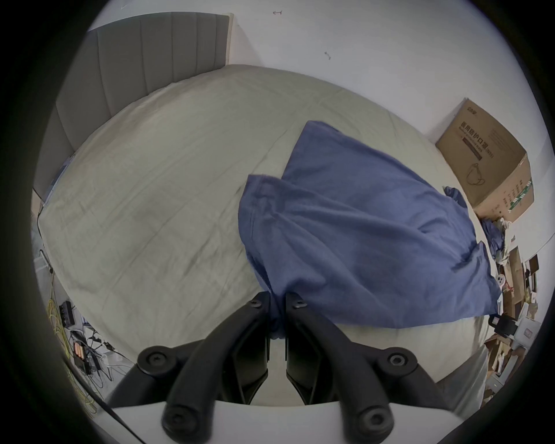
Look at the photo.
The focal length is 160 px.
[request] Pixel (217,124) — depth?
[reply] Its depth is about 270 millimeters.
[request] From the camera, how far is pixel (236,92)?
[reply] Looks like 335 millimeters.
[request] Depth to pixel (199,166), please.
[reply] Maybe 223 millimeters.
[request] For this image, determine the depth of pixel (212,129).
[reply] Depth: 261 millimeters.
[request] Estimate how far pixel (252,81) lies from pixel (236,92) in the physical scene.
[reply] About 85 millimeters, straight-line.
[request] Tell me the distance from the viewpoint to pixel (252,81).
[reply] Estimated at 362 millimeters.
